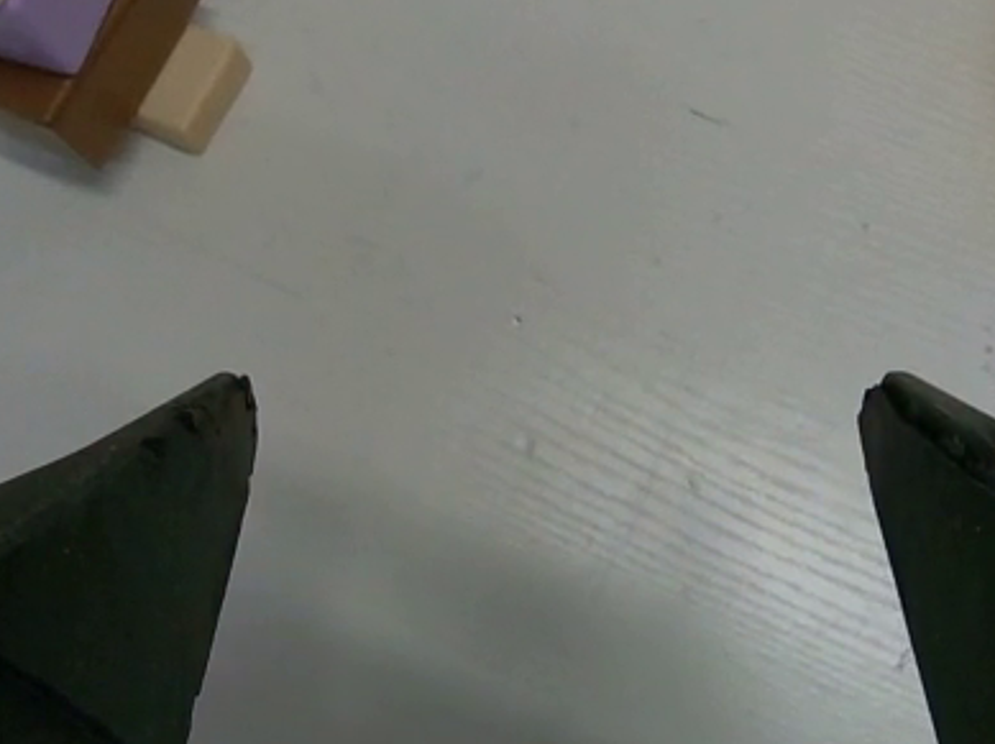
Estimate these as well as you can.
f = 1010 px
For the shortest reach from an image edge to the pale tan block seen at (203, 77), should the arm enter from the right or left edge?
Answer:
left
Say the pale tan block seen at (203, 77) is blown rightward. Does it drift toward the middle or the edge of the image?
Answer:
the middle
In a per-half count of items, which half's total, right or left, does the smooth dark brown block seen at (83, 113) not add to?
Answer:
right
